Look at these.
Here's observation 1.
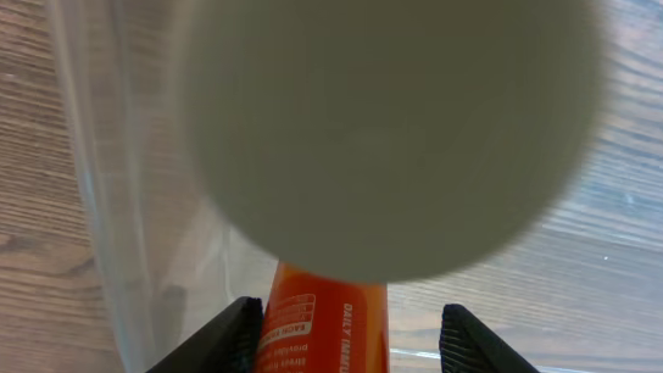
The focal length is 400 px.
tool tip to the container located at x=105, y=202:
0.132 m
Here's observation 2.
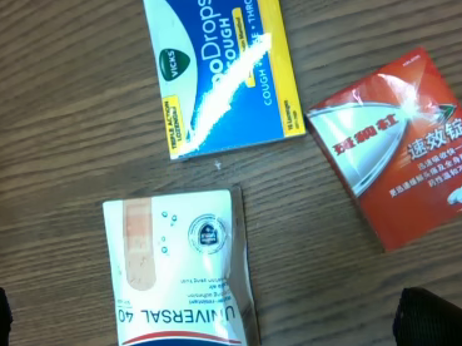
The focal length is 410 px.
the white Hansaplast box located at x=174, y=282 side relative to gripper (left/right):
left
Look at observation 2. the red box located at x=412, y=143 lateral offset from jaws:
right 0.112 m
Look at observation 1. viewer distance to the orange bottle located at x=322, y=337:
0.075 m
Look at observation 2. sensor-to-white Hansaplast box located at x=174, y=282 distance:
0.227 m
